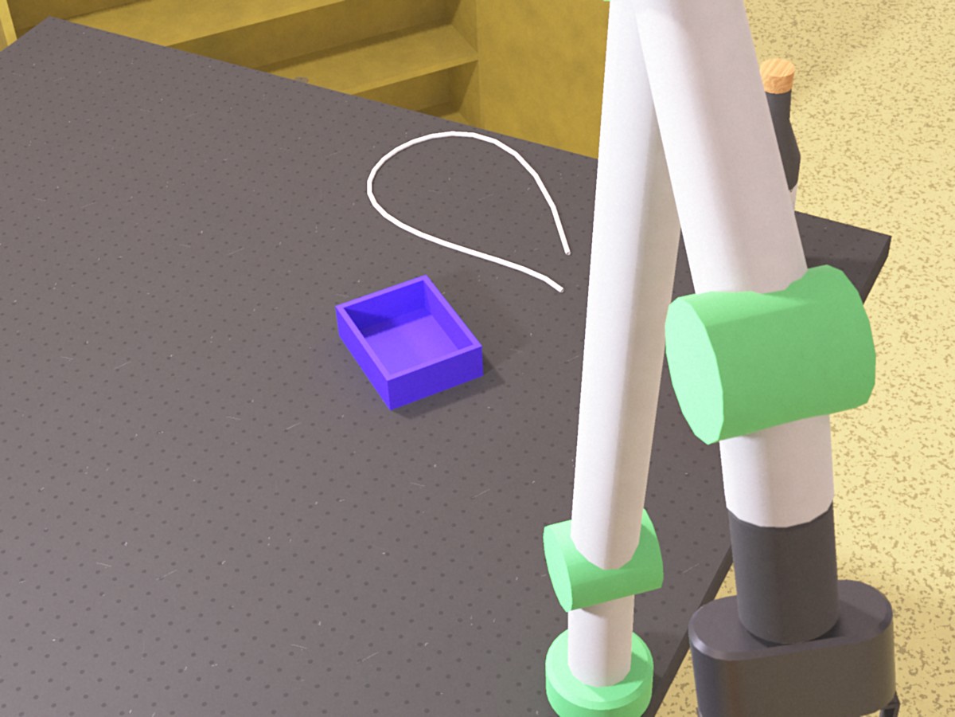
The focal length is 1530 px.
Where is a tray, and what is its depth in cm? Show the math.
Position in the image: (409, 342)
Opposite edges: (357, 360), (462, 321)
Apparent size = sqrt((462 - 357)^2 + (360 - 321)^2) = 112 px
True size: about 10.3 cm
Distance from the camera = focal length * true size / apparent size = 1530 * 10.3 / 112 = 140.7 cm
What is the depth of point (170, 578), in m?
1.239
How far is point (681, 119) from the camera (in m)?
0.630
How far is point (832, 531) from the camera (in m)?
0.651
